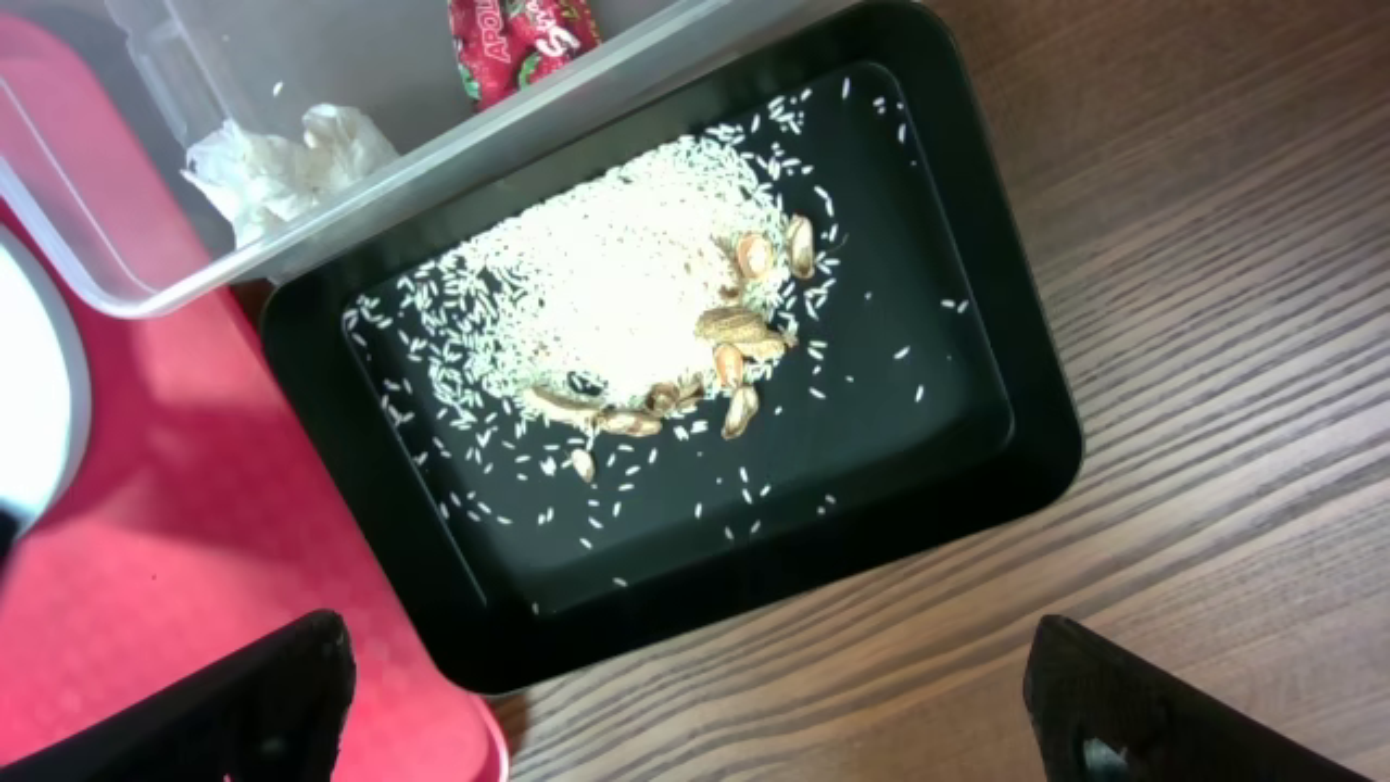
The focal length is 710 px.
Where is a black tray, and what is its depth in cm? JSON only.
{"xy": [934, 468], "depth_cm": 29.5}
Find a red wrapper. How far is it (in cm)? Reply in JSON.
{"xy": [517, 35], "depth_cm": 25.8}
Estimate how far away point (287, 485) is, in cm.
32.0
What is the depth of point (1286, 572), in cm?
29.4
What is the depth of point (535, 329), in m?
0.293
